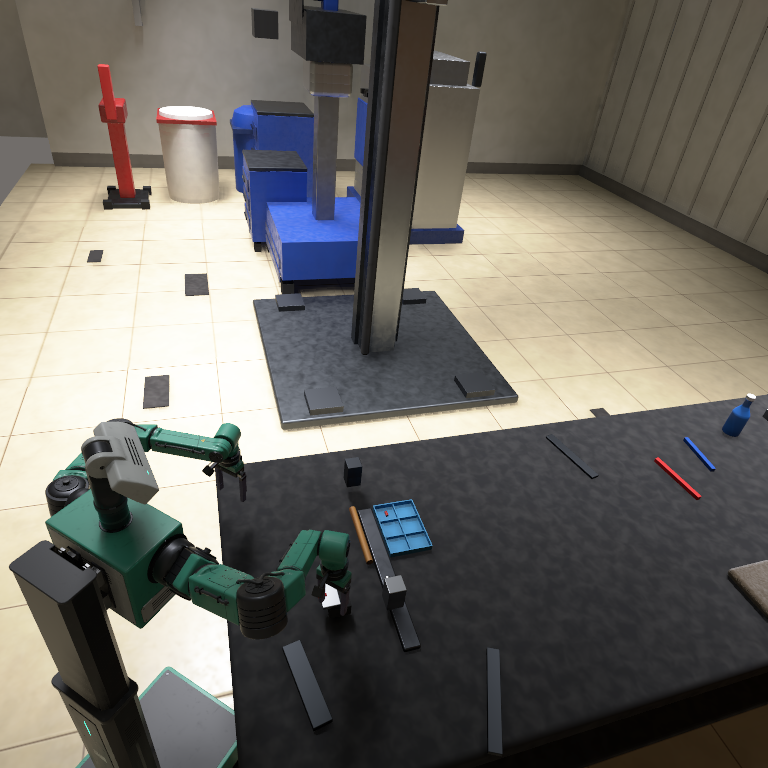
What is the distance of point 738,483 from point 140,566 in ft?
7.054

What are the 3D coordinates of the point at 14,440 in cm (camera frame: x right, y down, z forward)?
(-215.5, 33.0, 324.0)

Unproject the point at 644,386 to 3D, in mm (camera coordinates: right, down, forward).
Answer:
(2047, 20, 4365)

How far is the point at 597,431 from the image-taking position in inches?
92.92

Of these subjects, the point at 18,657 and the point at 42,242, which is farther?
the point at 42,242

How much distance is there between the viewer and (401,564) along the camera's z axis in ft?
5.638

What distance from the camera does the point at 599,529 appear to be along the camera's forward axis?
191.2 cm

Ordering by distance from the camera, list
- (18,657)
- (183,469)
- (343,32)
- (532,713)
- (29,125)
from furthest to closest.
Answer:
(29,125) > (343,32) > (183,469) > (18,657) > (532,713)

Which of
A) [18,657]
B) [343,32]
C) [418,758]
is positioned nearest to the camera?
[418,758]

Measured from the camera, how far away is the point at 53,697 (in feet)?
7.035

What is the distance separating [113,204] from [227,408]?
4046mm

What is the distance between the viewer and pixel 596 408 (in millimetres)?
4059

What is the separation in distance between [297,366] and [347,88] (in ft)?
7.735

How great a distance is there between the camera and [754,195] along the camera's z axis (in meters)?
6.766

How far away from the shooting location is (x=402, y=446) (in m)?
2.165

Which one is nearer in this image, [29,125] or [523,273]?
[523,273]

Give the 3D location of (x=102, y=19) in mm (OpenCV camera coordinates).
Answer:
(-3396, -4398, 6702)

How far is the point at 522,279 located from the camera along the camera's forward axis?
19.172ft

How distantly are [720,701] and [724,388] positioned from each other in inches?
121.23

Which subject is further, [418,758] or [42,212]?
[42,212]

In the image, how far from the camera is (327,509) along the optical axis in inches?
73.62

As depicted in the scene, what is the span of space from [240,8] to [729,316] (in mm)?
6831

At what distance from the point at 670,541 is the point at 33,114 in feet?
32.989
